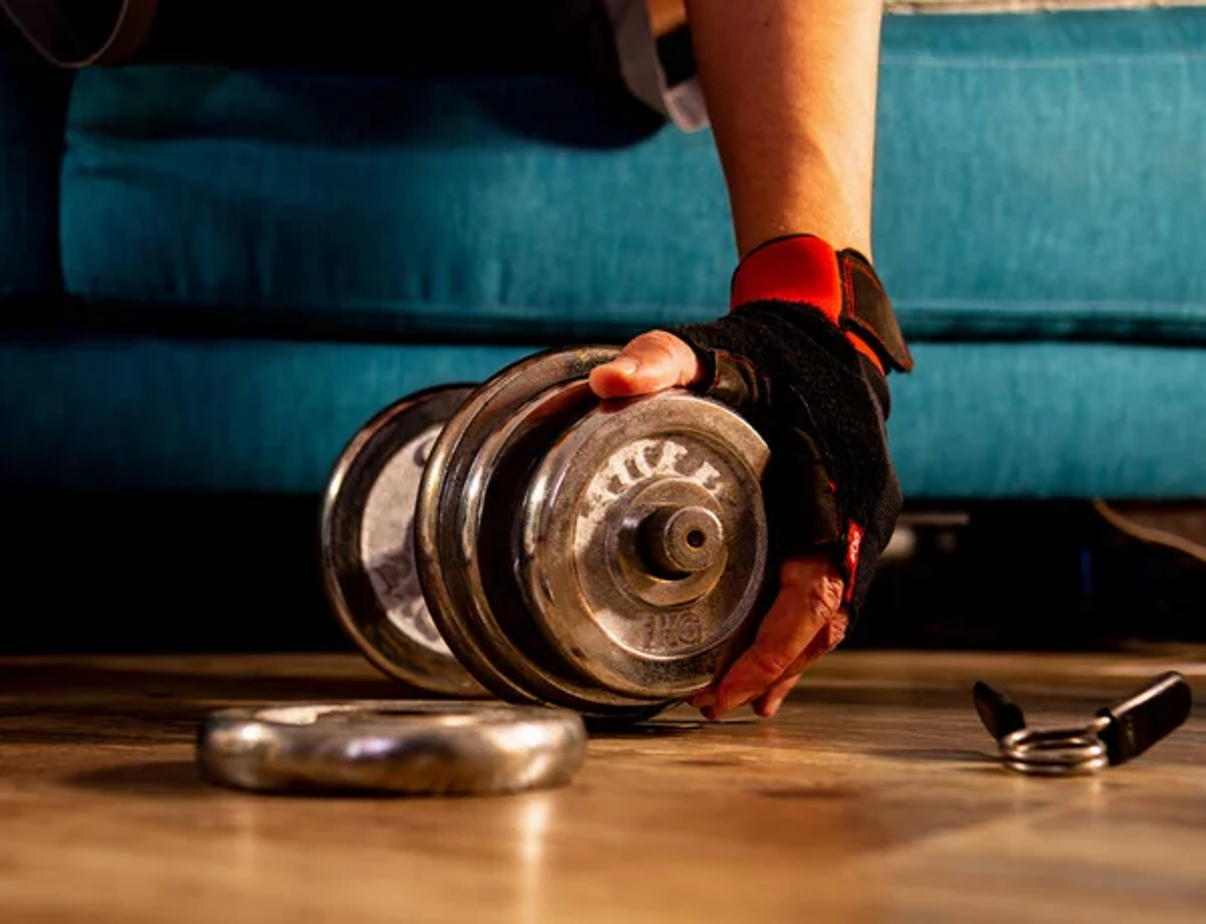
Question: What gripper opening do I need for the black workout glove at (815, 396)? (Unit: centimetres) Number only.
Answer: 9

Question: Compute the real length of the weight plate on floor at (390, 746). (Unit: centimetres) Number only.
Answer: 14

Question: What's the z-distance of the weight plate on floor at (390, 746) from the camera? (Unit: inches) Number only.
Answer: 38

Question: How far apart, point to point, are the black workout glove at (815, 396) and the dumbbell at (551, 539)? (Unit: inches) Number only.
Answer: 5

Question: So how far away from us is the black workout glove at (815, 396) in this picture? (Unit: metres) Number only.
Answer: 1.16

